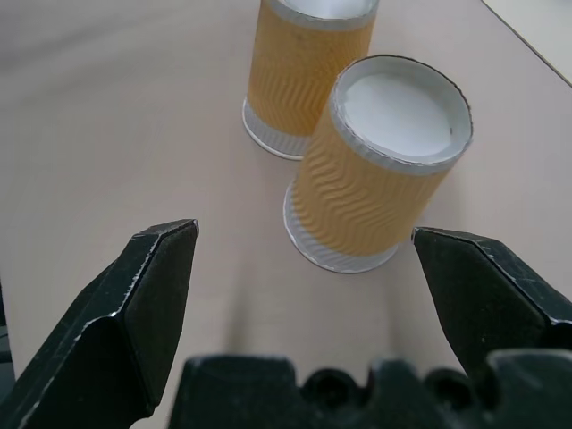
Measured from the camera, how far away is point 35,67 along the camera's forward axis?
23.2 cm

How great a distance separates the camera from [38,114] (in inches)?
8.47

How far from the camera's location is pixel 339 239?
0.165 m

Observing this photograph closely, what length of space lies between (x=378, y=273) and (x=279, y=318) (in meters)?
0.060

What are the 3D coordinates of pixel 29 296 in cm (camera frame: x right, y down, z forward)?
(-12.0, 4.0, 16.7)

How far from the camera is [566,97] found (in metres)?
0.280

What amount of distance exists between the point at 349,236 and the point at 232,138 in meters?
0.107

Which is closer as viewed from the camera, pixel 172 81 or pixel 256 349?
pixel 256 349

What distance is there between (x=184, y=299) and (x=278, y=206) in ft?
0.403

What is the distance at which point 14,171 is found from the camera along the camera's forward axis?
0.643 feet

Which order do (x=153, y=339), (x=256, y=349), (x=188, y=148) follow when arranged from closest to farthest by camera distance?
(x=153, y=339), (x=256, y=349), (x=188, y=148)

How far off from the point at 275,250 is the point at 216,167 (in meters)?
0.064

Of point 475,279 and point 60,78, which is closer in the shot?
point 475,279

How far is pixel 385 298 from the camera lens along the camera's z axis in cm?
18.6

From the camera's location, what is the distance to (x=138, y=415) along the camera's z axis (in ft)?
0.219

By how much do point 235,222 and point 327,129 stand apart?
3.30 inches

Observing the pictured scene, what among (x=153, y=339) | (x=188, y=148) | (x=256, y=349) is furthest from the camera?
(x=188, y=148)

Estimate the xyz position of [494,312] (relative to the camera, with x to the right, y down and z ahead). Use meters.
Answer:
(0.042, 0.020, 0.069)

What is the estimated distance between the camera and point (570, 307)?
0.060m

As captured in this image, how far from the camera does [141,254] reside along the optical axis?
70 millimetres

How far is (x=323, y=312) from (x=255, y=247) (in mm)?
50

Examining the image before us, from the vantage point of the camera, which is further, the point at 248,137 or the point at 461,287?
the point at 248,137

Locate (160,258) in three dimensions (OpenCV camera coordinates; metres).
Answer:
(-0.025, 0.009, 0.072)
